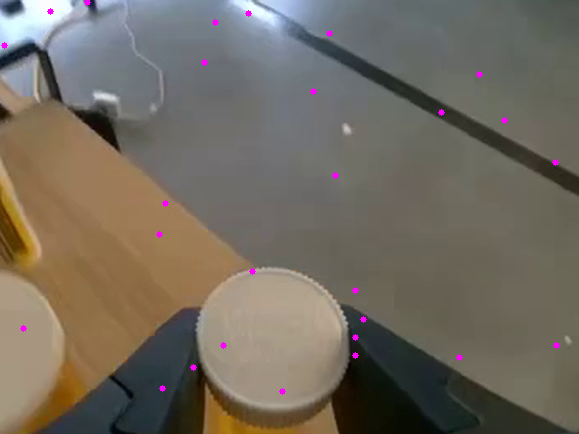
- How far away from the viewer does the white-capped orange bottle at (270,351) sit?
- ~0.09 meters
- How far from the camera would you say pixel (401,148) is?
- ~1.70 meters
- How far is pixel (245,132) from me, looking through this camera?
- ~1.68 meters
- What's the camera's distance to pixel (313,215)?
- ~1.51 meters
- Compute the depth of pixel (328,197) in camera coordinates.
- ~1.55 meters
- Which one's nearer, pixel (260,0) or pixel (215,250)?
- pixel (215,250)
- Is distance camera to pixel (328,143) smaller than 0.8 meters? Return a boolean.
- false
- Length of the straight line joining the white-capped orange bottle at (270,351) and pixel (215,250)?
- ~0.14 meters
